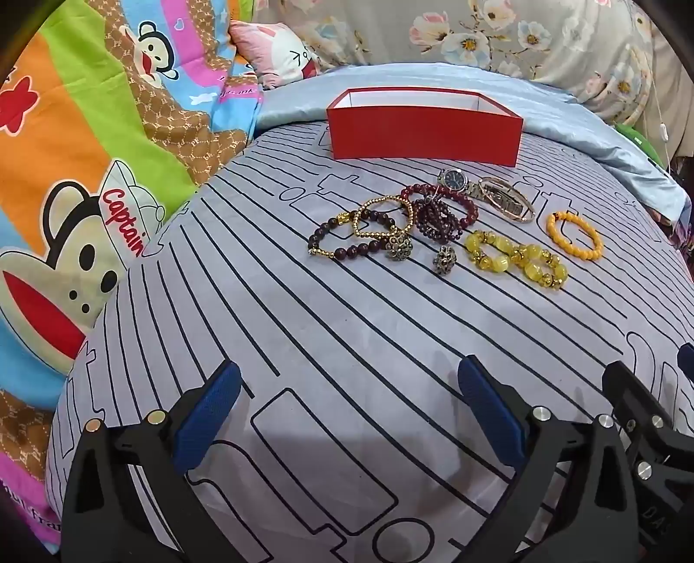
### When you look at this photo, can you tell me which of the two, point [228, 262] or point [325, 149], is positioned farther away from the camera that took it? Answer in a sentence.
It would be point [325, 149].

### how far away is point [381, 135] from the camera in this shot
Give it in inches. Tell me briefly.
About 10.6 inches from the camera.

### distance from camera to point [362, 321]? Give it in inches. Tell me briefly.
Estimated at 5.9 inches.

